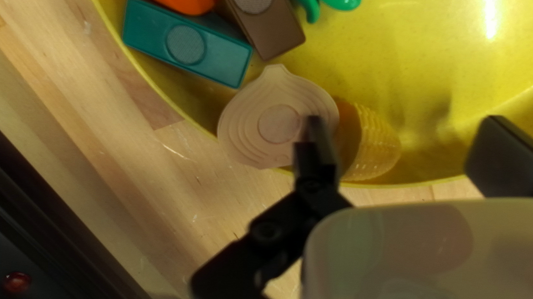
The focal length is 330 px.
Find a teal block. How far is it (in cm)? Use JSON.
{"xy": [185, 44], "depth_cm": 13.1}
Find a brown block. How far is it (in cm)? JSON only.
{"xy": [256, 10], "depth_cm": 12.2}
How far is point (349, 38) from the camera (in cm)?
15.4
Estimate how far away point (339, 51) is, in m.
0.157
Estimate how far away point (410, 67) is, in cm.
15.9
